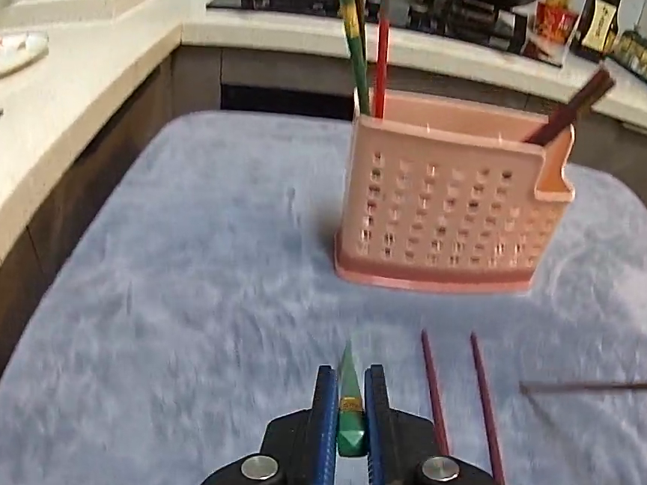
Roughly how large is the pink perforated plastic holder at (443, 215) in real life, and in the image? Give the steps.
Real size ≈ 16.2 cm
Edges: (443, 291), (472, 102)
Size in pixels = √((472 - 443)² + (291 - 102)²) = 191 px
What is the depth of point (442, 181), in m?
0.32
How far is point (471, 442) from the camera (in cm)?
28.9
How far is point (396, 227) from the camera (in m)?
0.36
